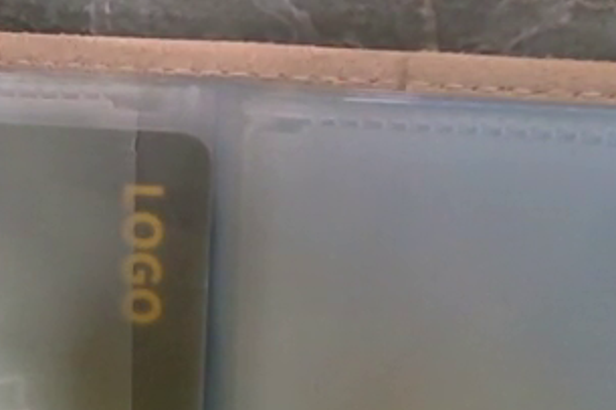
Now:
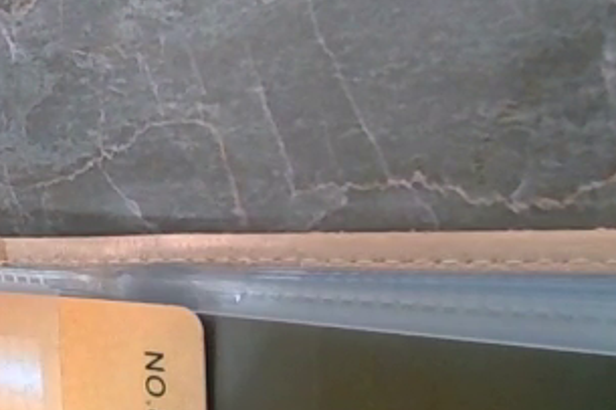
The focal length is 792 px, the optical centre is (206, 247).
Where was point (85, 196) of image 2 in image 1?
out of view
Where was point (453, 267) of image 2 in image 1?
out of view
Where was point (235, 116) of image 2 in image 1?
out of view
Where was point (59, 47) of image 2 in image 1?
out of view
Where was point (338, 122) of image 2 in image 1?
out of view
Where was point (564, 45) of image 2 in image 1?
out of view
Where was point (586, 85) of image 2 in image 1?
out of view
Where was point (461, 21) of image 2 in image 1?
out of view
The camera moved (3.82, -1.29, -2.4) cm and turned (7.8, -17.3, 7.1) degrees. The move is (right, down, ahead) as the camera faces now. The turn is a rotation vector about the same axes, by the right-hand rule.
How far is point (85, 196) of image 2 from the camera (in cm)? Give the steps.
Same point in image 1: out of view, so can't triangulate
Depth by eye ≈ 10.5 cm
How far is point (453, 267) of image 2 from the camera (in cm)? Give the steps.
Same point in image 1: out of view, so can't triangulate
Depth by eye ≈ 8.3 cm
